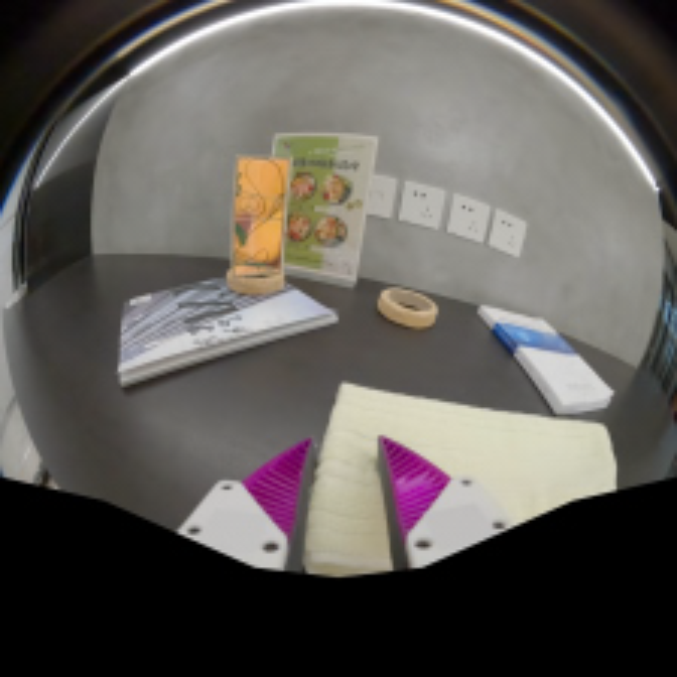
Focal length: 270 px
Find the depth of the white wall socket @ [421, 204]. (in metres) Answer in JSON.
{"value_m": 0.473}
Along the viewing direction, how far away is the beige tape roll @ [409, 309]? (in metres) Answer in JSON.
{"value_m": 0.398}
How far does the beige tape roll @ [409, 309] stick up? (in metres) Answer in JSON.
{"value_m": 0.029}
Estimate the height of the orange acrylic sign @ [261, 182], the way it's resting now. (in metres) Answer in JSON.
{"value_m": 0.224}
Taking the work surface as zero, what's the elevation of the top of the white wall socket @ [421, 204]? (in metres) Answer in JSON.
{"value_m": 0.225}
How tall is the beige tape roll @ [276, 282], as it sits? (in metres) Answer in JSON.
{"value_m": 0.034}
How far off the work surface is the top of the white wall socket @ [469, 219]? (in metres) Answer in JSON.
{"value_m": 0.227}
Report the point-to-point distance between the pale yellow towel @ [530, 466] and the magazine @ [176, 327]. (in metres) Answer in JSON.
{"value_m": 0.430}
